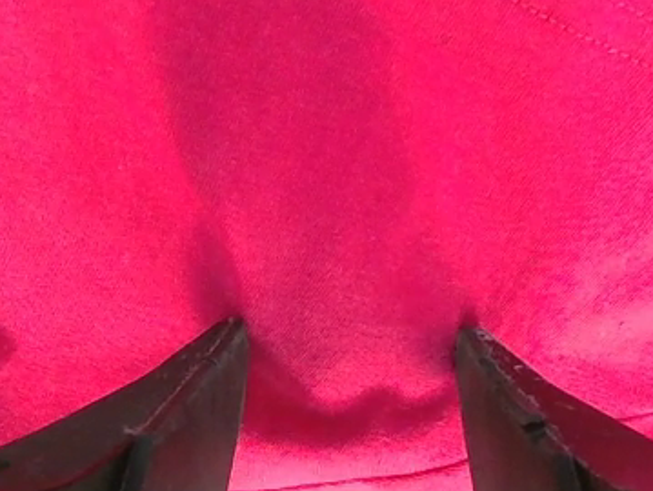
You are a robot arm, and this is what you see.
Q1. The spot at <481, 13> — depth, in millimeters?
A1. Maybe 120 mm.

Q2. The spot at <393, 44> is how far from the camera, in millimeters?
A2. 121 mm from the camera.

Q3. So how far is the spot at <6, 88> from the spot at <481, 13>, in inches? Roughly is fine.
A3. Around 3 in, point to point.

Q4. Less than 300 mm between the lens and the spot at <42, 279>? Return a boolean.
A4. True

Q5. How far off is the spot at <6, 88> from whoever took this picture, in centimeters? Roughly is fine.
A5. Around 12 cm.

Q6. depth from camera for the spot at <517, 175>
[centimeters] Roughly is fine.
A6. About 13 cm.

